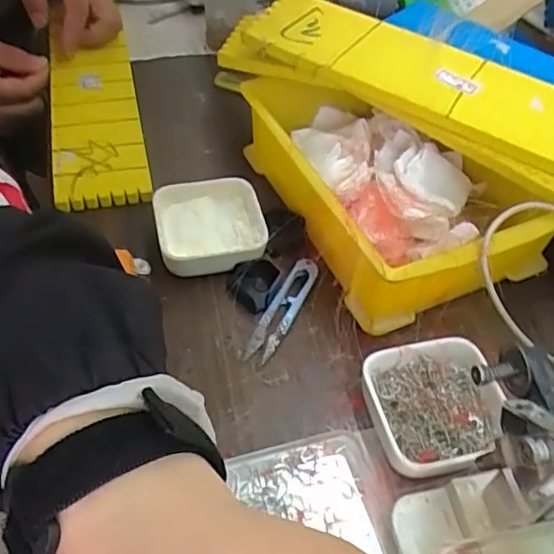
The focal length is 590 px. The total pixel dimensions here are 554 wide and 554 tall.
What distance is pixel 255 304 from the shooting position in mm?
442

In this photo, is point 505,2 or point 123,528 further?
point 505,2

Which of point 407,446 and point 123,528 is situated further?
point 407,446

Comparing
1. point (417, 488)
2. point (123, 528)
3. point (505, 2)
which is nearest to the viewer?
point (123, 528)

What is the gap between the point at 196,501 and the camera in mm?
183

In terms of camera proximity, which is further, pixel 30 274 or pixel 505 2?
pixel 505 2

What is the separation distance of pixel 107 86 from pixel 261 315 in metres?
0.328

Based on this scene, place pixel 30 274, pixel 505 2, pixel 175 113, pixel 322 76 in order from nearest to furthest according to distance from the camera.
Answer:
pixel 30 274
pixel 322 76
pixel 505 2
pixel 175 113

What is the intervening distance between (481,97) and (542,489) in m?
0.312

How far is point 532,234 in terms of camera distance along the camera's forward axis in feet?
1.360

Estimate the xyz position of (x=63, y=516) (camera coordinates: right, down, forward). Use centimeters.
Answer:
(-6.3, 7.0, 17.3)

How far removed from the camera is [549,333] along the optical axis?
44.4cm

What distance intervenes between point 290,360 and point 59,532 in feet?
0.839

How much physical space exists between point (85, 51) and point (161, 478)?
0.594m

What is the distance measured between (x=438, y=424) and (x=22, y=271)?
0.256 metres

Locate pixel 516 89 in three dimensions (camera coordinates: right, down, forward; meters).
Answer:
(0.186, -0.146, 0.461)

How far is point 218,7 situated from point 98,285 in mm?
533

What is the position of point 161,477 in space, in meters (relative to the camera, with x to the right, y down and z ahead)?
(-0.036, 0.063, 0.185)

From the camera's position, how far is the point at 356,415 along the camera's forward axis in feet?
1.282

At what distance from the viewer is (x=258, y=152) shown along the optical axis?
1.770ft

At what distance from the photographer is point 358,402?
392 millimetres

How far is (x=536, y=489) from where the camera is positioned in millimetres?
247

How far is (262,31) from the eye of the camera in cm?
49.3
